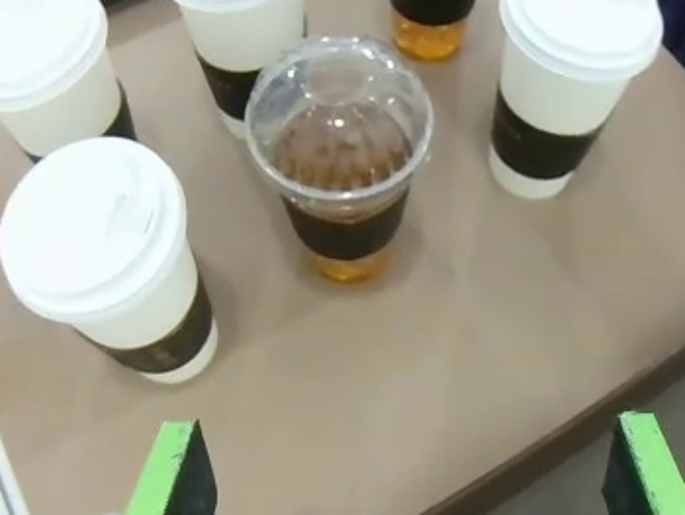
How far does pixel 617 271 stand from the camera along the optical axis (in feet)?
1.50

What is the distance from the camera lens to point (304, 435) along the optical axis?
0.42 meters

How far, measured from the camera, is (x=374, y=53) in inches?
12.76

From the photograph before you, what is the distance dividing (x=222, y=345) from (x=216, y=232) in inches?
3.19

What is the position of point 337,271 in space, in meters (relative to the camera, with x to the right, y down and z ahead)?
(-0.003, 0.008, 0.435)

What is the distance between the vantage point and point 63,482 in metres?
0.41

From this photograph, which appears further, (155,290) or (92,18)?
(92,18)

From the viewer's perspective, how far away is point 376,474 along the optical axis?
1.338 ft

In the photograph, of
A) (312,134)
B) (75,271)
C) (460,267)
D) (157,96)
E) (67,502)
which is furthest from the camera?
(157,96)

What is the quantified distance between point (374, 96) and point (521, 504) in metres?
0.25

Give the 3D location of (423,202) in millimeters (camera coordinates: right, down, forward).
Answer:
(56, -38, 485)

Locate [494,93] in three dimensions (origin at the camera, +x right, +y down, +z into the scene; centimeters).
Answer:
(11.5, -12.6, 52.5)

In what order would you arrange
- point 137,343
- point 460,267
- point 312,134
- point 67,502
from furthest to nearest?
point 460,267 > point 67,502 > point 137,343 > point 312,134

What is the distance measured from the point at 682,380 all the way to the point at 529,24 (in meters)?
0.25

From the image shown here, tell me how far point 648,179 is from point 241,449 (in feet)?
1.13

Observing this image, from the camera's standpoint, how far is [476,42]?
0.55m

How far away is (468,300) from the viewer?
0.45 metres

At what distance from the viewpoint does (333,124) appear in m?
0.31

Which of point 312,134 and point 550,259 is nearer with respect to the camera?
point 312,134

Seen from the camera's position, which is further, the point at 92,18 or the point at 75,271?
the point at 92,18

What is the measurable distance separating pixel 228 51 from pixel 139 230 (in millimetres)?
159

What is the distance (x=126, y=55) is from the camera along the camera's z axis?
1.803ft

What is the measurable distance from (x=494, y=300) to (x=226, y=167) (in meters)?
0.21
